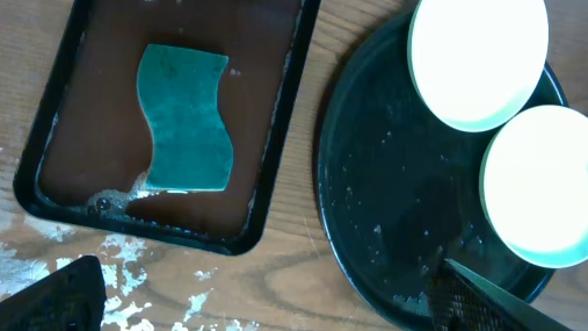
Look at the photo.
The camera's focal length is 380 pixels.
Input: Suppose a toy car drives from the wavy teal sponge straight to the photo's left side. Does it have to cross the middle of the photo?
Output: No
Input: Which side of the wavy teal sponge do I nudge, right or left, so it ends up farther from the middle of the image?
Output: Right
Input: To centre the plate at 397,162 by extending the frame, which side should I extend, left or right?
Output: Right
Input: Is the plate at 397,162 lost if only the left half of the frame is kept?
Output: Yes
